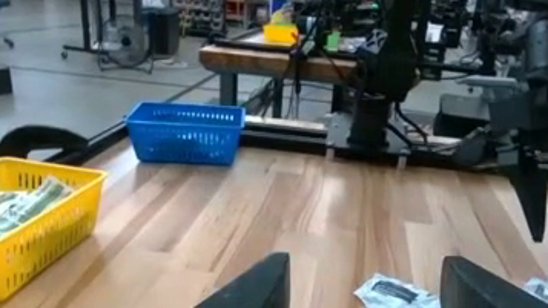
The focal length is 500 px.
Q: Compute the depth difference, pixel (493,8) minus pixel (29,155). Answer in millimeters. Answer in JSON.
A: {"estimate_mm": 812}
Q: From the camera, how far is pixel (462,241), in millimeters? Answer in JSON.
A: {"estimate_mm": 513}
Q: Of pixel (45,235) and pixel (404,69), which has the smaller depth? Answer in JSON.
A: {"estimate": "pixel (45,235)"}
Q: Pixel (95,166) from pixel (341,293), distance, in millimeters? Answer in JSON.
A: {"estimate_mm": 399}
Q: From the camera, how far is pixel (95,166), in millimeters? Answer in JSON.
A: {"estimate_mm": 673}
Q: How far is pixel (29,155) away from pixel (462,241), in millimeters? Answer in JSON.
A: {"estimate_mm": 533}
